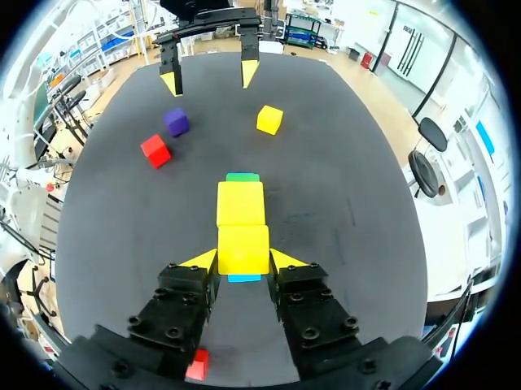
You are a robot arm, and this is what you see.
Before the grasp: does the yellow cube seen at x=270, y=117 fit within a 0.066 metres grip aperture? yep
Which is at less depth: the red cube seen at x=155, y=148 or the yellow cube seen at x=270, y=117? the red cube
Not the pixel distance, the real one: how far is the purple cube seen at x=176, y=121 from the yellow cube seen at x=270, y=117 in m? approx. 0.140 metres
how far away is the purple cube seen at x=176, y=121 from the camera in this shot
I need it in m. approx. 0.226 metres
